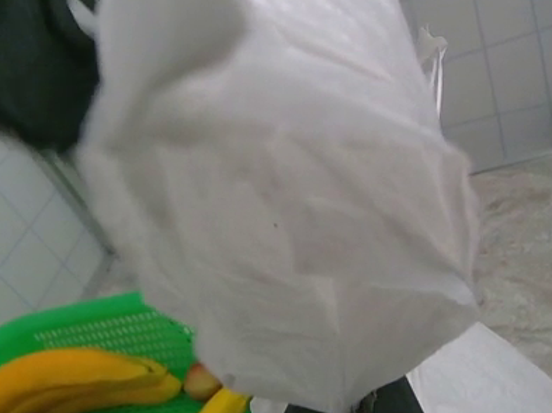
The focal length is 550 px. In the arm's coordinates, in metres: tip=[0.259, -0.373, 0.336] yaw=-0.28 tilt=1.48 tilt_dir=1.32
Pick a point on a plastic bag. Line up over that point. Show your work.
Plastic bag: at (280, 188)
Where the gripper would land: (353, 356)
Error right in the picture: about 0.004 m
Error up in the picture: about -0.006 m (as if seen from straight overhead; perspective puts the point's pixel above the landing spot)
Picture right, in the arm's axes = (cos(yaw), sin(yaw)) = (cos(-0.28), sin(-0.28)) = (0.961, -0.276)
Picture up, in the arm's axes = (-sin(yaw), cos(yaw)) = (0.276, 0.961)
Move = error right * picture right + error up * picture up = 0.004 * (0.961, -0.276) + (-0.006) * (0.276, 0.961) = (0.002, -0.007) m
Target = tip + move = (0.259, -0.373) + (0.002, -0.007) = (0.261, -0.380) m
Distance to move = sqrt(0.002^2 + (-0.007)^2) = 0.007 m
Lined up already (within 0.02 m)? 0.007 < 0.02, so yes
